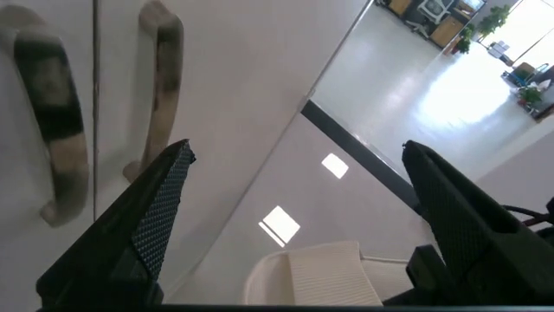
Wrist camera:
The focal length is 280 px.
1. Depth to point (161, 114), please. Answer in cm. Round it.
It's roughly 15 cm from the lens.
